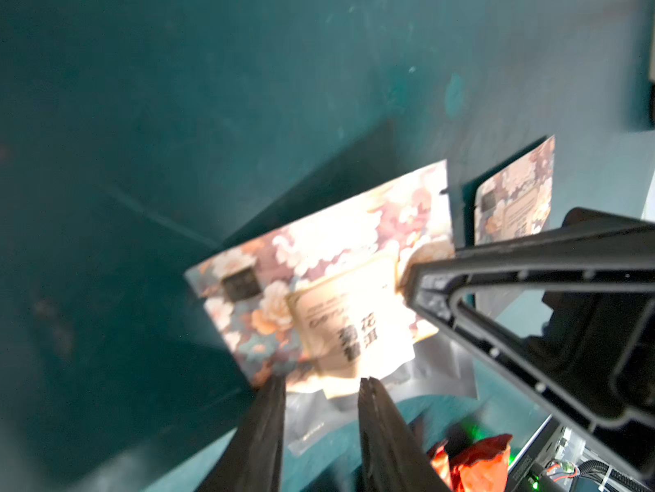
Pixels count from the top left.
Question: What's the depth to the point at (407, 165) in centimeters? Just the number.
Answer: 10.3

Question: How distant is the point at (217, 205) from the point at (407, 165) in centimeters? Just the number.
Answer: 6.9

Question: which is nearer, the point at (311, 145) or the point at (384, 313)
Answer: point at (311, 145)

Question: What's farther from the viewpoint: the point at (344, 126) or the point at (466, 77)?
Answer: point at (466, 77)

